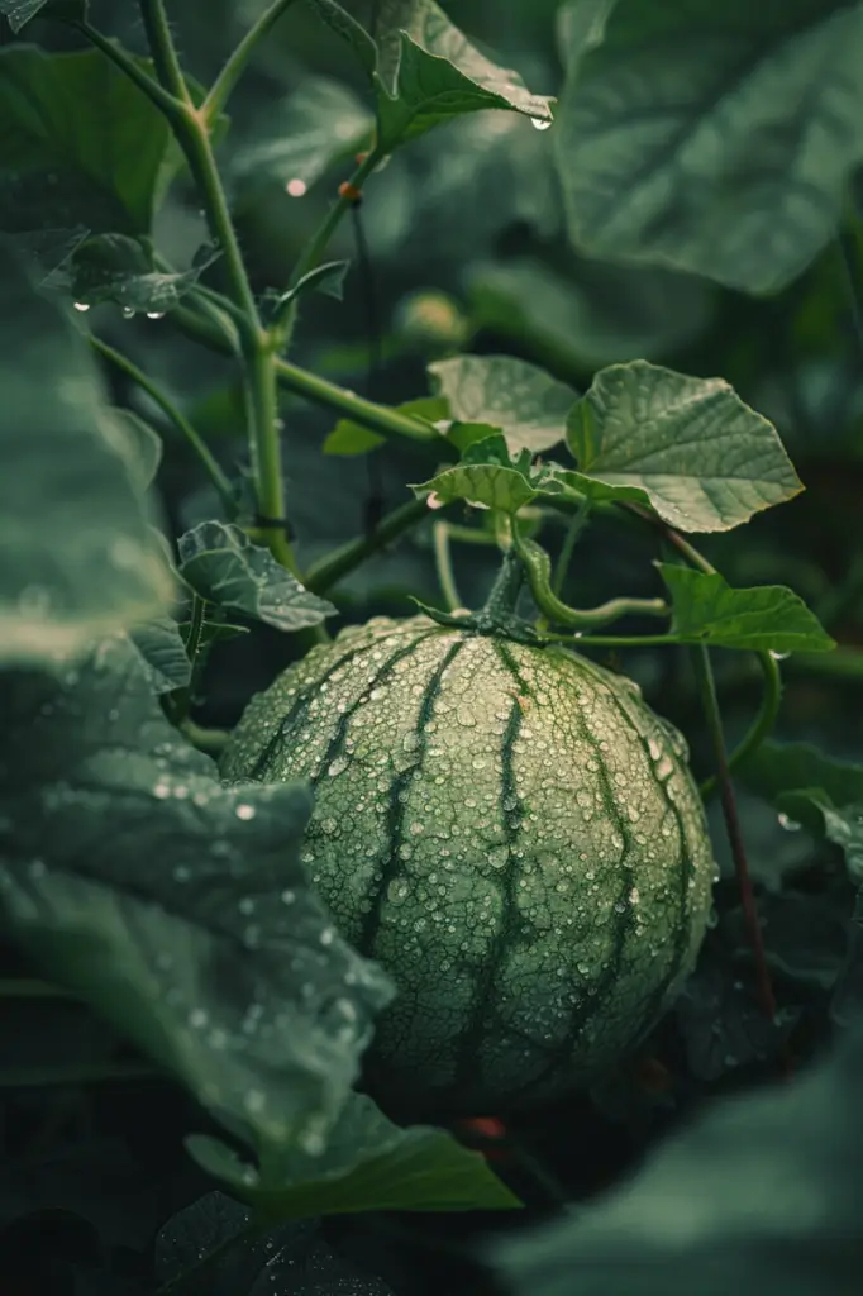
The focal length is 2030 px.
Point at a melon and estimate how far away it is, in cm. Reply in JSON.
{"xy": [491, 854], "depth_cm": 64.1}
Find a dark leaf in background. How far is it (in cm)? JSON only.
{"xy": [247, 579], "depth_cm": 66.0}
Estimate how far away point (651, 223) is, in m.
0.895
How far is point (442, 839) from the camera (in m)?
0.641
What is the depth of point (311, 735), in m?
0.676
